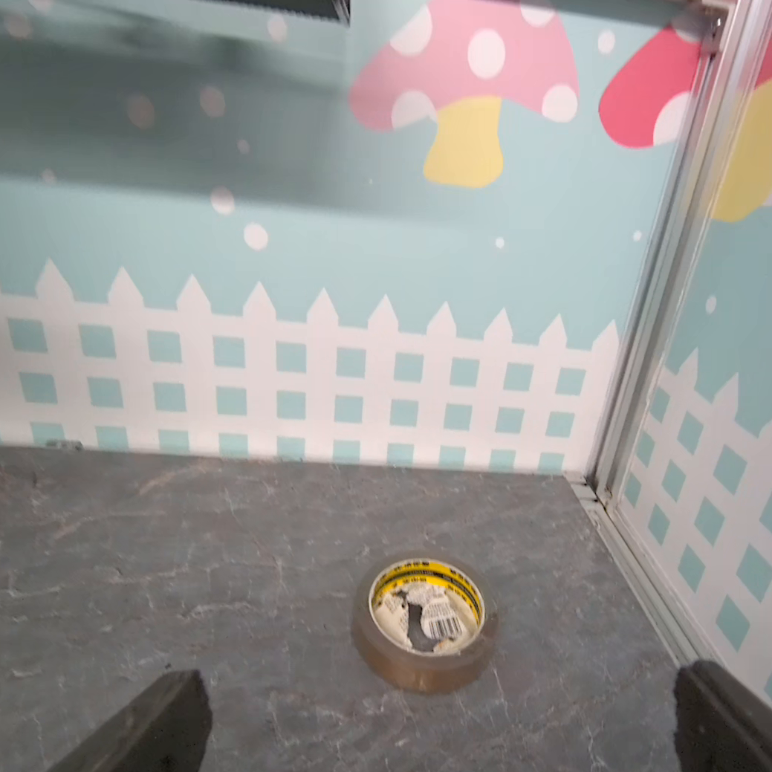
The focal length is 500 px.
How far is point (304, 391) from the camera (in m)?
0.537
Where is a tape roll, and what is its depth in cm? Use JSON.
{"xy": [442, 668], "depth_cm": 30.8}
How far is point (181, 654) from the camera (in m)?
0.312
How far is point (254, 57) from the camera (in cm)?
41.5
